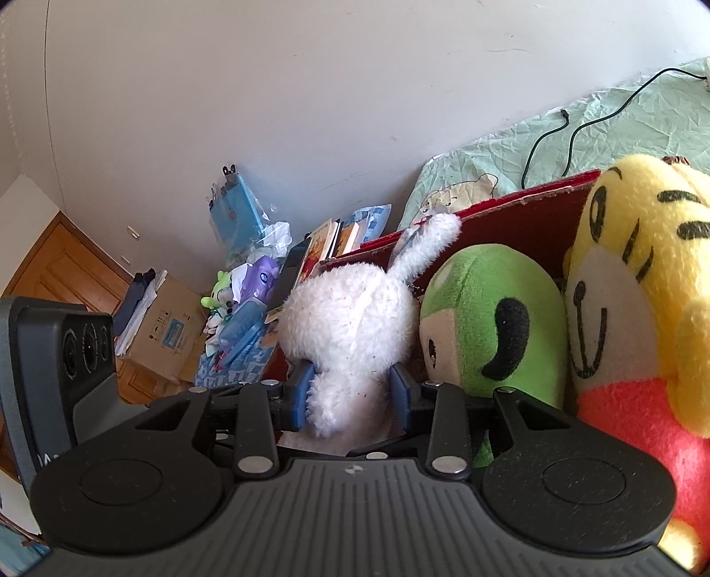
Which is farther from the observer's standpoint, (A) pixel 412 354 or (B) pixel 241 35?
(B) pixel 241 35

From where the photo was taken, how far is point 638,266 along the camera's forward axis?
72 millimetres

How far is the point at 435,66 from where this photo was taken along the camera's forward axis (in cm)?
45.8

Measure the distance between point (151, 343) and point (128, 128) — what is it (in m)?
0.746

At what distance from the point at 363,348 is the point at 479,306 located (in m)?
0.048

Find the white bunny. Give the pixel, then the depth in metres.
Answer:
(351,319), 0.130 metres

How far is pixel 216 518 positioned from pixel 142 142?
1160mm

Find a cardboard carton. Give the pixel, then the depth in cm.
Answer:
(163, 329), 104.6 cm

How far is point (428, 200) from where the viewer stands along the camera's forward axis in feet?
1.686

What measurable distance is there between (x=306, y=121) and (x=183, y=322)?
0.860 metres

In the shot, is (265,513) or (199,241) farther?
(199,241)

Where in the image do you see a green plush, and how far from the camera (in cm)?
[491, 319], 11.6 cm

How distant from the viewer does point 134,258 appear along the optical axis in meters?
1.724

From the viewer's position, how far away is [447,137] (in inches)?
22.28

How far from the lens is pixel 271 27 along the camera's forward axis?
46.9 centimetres

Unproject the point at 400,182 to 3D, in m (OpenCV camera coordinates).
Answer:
(0.098, -0.223, 0.695)

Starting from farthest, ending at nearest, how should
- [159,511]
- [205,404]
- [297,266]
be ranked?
[297,266], [205,404], [159,511]

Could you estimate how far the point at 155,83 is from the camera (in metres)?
0.633

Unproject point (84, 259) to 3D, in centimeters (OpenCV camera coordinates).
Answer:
(-201.8, -18.7, 183.8)

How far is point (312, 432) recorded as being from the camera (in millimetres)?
118

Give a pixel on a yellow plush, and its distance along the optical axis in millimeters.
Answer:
(630, 274), 76 millimeters
